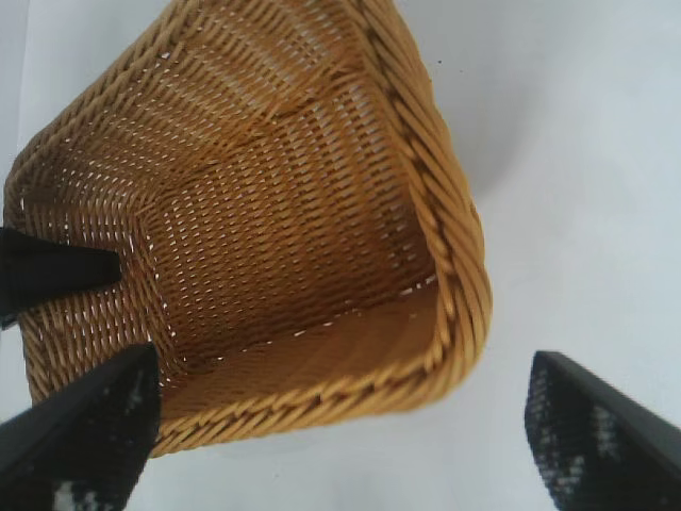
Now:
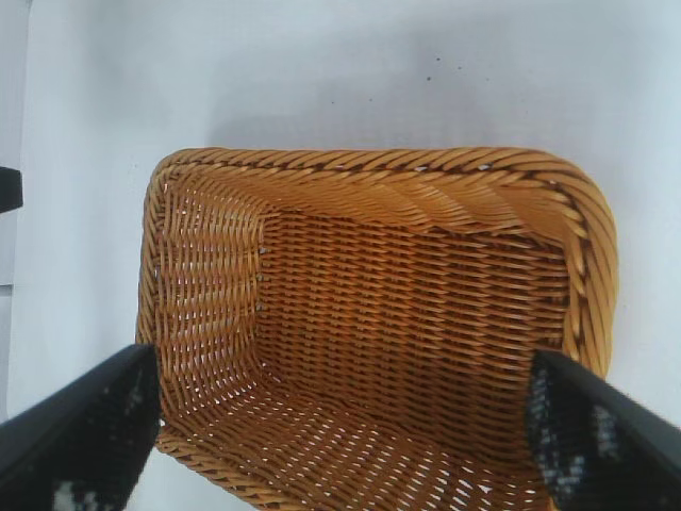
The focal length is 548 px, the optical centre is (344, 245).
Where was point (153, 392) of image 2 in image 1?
on the gripper
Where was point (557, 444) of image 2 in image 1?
on the gripper
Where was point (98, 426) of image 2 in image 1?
on the gripper
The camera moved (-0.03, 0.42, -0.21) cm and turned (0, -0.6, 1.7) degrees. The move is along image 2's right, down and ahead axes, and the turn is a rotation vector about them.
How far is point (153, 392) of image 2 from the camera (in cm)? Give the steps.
Same point in image 1: it moves with the camera, so can't triangulate
Depth by eye ≈ 11.8 cm
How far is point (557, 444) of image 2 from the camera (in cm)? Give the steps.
Same point in image 1: it moves with the camera, so can't triangulate
Depth by eye ≈ 10.9 cm
